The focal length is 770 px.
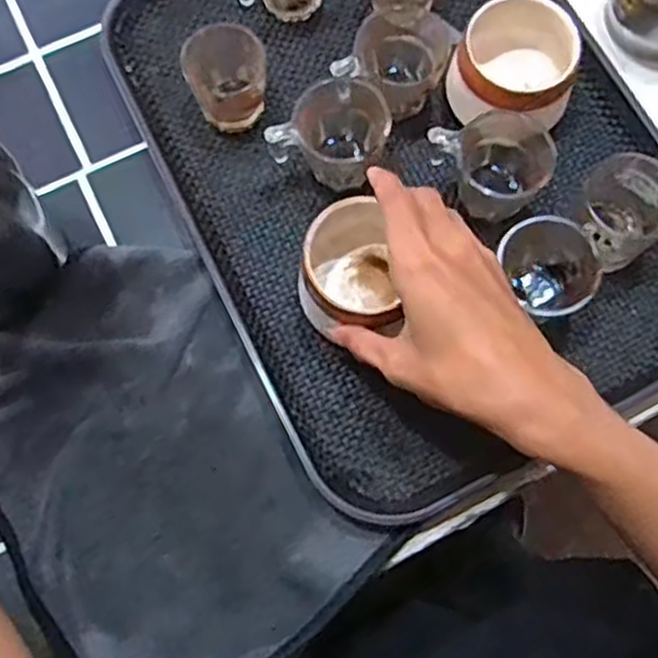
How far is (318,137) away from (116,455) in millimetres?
232

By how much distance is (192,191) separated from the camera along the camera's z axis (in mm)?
496

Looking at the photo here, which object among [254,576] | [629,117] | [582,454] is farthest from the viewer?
[629,117]

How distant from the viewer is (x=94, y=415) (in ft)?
1.524

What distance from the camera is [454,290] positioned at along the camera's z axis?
1.180 feet

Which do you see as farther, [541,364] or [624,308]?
[624,308]

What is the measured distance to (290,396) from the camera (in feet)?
1.513

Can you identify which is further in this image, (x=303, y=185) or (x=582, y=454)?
(x=303, y=185)

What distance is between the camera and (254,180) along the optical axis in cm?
50.2

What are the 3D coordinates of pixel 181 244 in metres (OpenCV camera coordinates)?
(-0.092, -0.053, 0.483)

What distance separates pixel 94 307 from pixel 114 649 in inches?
7.77

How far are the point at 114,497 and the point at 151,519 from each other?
0.025 meters

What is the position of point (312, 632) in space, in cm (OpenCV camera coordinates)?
(-0.9, 16.9, 43.8)

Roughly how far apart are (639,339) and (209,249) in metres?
0.271

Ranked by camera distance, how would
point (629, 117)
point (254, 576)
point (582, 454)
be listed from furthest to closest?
point (629, 117) > point (254, 576) > point (582, 454)

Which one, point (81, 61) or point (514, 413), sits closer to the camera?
point (514, 413)

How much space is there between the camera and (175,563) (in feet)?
1.481

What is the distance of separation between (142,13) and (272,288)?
0.710 ft

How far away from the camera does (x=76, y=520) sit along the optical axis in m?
0.453

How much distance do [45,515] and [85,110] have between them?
278 mm

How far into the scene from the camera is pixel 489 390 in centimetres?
35.0

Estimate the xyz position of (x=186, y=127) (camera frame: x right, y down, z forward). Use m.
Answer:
(-0.095, -0.134, 0.507)

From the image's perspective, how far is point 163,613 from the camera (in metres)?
0.445
